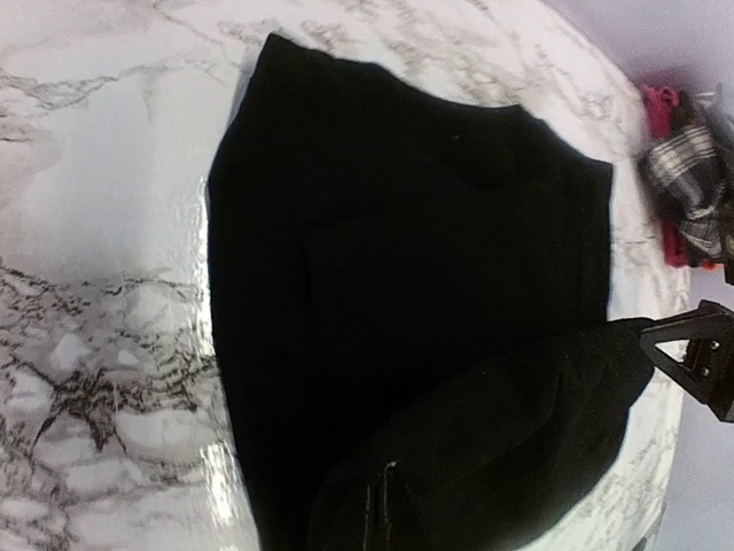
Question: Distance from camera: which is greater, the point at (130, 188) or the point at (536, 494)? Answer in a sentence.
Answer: For the point at (130, 188) versus the point at (536, 494), the deeper object is the point at (536, 494).

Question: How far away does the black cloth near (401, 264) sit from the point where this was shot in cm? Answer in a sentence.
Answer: The z-distance from the camera to the black cloth near (401, 264) is 17.8 centimeters.

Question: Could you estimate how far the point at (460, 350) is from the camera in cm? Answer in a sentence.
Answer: From the viewpoint of this photo, the point at (460, 350) is 19.8 centimeters away.

